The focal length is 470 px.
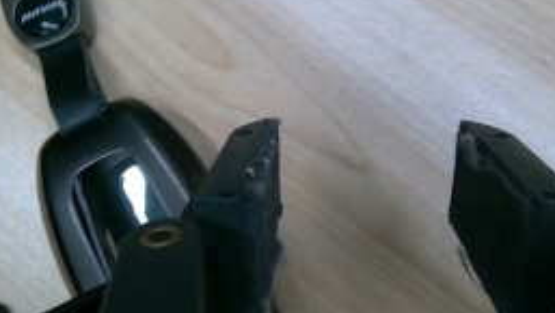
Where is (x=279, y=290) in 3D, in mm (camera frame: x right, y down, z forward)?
(1, 35, 124)

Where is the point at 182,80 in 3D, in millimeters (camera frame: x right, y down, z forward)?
(-26, -21, 135)

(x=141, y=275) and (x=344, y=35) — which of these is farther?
(x=344, y=35)

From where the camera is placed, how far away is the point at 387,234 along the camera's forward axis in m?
0.123

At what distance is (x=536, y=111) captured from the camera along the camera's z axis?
0.125m

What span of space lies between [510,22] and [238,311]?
0.111 metres

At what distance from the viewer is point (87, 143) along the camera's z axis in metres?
0.116

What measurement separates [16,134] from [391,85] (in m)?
0.104

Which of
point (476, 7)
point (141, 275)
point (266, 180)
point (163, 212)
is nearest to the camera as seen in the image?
point (141, 275)

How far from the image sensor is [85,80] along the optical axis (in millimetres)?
123

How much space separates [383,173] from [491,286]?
5.1cm

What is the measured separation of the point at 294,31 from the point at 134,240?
84 millimetres

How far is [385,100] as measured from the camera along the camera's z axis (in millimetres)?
129

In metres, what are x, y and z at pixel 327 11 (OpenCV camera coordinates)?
(0.015, -0.042, 0.134)

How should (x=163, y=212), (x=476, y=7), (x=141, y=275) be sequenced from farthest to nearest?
1. (x=476, y=7)
2. (x=163, y=212)
3. (x=141, y=275)

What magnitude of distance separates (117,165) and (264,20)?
0.188 feet

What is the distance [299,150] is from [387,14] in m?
0.047

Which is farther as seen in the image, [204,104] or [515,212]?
[204,104]

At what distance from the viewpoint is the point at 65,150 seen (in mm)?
117

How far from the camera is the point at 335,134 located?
5.06 inches

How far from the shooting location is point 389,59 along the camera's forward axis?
0.131 meters

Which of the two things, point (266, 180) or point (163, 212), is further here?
point (163, 212)

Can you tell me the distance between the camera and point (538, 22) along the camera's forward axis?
128 mm
